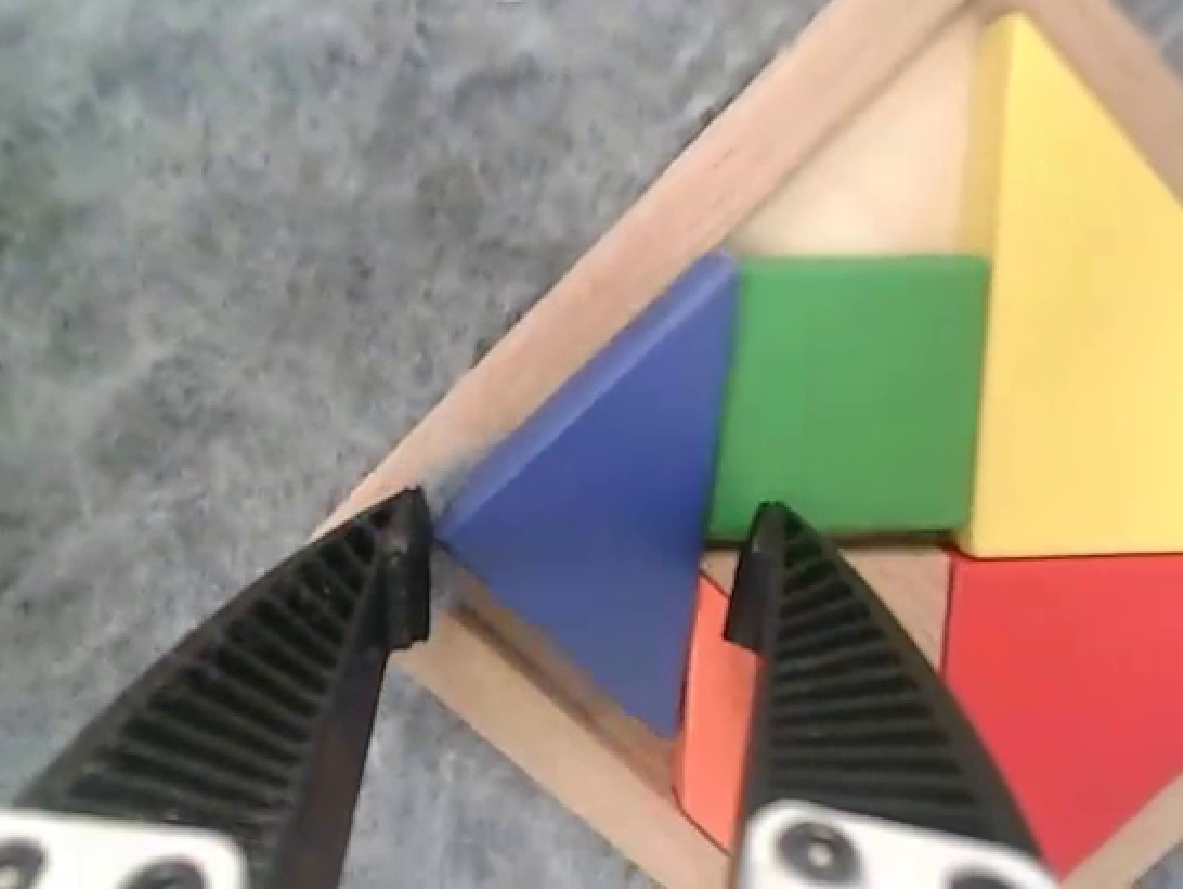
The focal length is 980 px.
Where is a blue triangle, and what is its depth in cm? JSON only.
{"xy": [579, 519], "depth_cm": 13.1}
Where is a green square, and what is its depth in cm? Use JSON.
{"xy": [848, 421], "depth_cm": 13.3}
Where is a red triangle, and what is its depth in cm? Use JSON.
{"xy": [1064, 666], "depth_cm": 13.9}
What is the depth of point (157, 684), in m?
0.091
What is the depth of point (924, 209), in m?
0.134
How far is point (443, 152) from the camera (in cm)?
13.0
